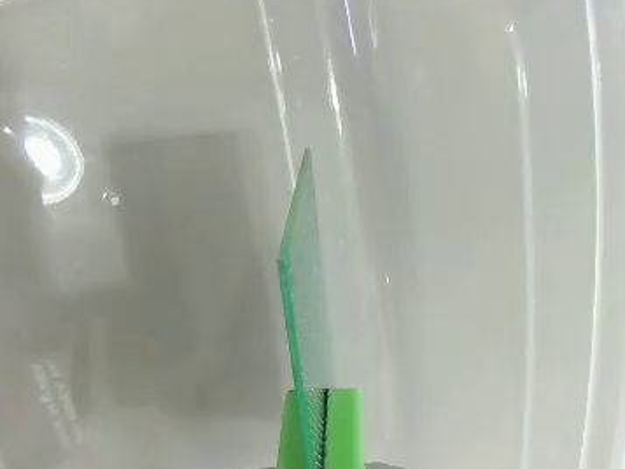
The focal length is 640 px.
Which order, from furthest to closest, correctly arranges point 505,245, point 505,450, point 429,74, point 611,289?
point 505,450 → point 505,245 → point 429,74 → point 611,289

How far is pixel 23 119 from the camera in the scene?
0.528ft

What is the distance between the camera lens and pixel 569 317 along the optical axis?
0.303 m

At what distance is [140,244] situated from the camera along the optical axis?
7.32 inches

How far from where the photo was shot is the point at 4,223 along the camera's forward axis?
16.4 centimetres

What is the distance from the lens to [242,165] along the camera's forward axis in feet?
0.646

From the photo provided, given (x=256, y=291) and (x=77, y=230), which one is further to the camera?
(x=256, y=291)

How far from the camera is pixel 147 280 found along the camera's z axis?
7.46 inches

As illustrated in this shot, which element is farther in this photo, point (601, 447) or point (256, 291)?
point (256, 291)

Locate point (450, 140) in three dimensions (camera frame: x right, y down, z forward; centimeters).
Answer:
(5.3, -3.6, 24.0)

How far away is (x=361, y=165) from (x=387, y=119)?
0.020 meters

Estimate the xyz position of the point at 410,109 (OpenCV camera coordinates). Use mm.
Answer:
(36, -46, 227)

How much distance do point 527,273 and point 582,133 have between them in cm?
14.1

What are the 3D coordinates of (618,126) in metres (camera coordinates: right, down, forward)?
(0.074, -0.026, 0.140)

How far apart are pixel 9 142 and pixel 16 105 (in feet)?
0.034

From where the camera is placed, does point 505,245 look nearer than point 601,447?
No

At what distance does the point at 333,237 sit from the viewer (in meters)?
0.220

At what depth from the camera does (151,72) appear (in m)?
0.176

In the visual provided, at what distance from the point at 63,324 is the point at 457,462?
197mm

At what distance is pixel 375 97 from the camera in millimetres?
218

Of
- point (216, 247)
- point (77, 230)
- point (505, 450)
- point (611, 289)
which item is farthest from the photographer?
point (505, 450)

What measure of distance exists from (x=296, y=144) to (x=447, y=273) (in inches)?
3.53
